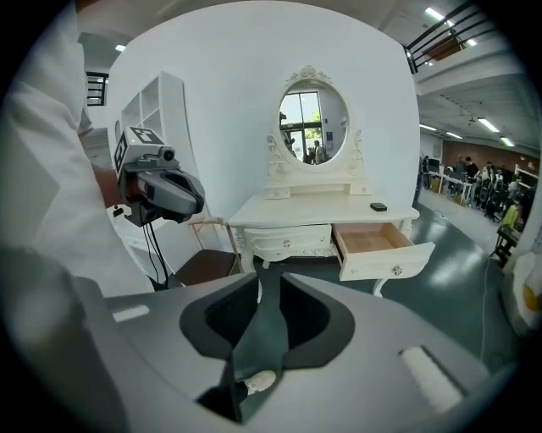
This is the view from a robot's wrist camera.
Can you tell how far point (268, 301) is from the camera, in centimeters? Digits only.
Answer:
97.4
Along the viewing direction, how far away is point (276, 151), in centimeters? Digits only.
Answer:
82.8
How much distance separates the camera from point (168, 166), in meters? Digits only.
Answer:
0.162
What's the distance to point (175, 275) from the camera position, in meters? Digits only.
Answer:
0.766
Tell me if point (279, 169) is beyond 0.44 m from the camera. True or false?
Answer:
True.
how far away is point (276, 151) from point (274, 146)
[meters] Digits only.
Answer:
0.037
